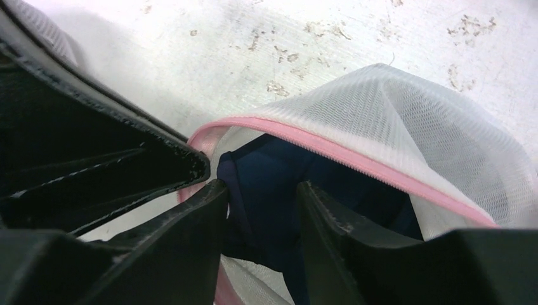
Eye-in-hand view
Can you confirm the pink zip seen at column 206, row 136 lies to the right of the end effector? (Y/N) N.
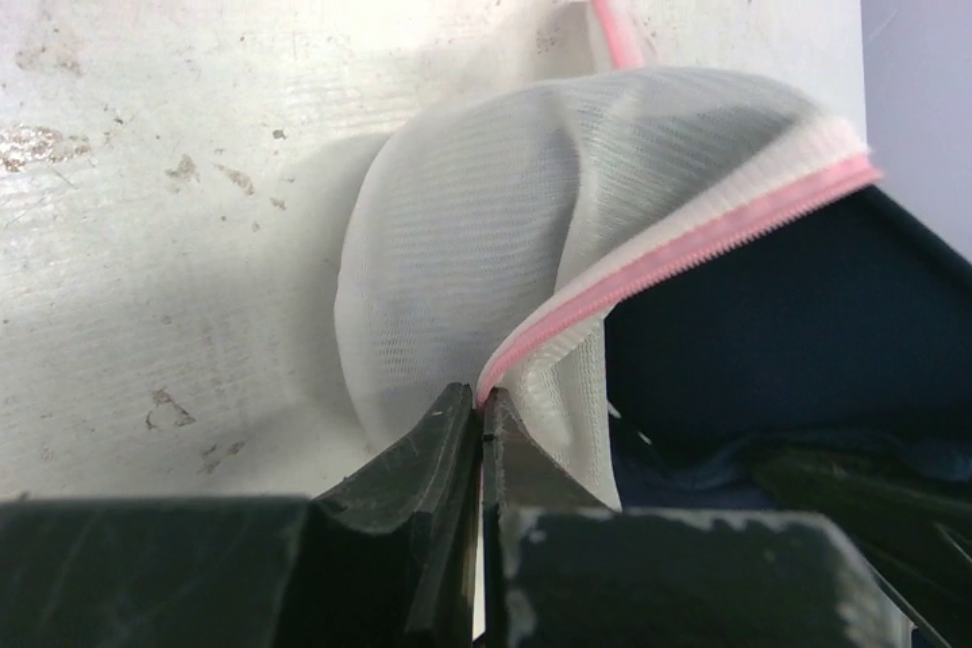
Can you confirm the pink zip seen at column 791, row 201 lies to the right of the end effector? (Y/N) Y.
